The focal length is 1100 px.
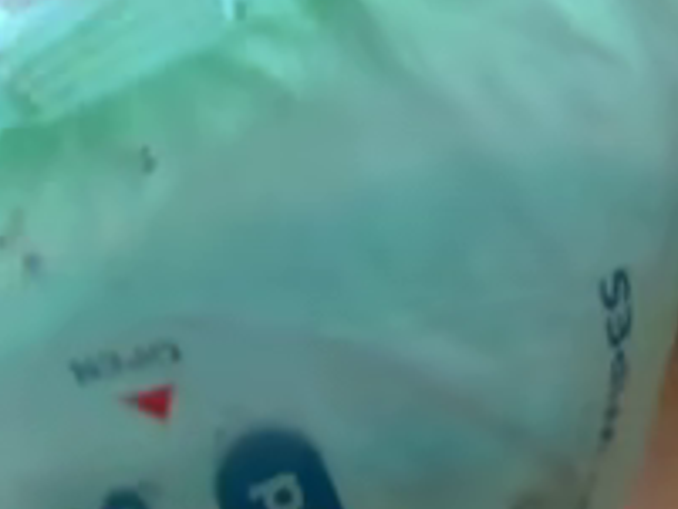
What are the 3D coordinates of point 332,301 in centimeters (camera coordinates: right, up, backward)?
(0.0, -0.3, -6.8)

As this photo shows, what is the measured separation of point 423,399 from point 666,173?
1.00 inches

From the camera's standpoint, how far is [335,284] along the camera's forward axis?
0.227 ft

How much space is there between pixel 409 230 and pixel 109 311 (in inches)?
0.77

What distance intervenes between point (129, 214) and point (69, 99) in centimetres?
1.1

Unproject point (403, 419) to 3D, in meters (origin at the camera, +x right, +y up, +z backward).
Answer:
(0.004, -0.010, -0.065)

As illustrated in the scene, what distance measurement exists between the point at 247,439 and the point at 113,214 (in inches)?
0.75

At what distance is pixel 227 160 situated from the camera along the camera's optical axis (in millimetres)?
73

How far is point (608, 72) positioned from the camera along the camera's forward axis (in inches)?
2.98

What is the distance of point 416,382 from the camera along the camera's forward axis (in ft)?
0.217

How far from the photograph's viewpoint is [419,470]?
0.064 m

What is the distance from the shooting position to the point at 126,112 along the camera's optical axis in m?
0.076

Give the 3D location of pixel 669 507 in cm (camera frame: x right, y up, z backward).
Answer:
(4.8, -3.7, -15.8)

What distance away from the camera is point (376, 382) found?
2.58 inches

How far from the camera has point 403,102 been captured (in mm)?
74

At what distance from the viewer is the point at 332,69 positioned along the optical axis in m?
0.075

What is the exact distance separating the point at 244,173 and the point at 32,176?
1.5cm
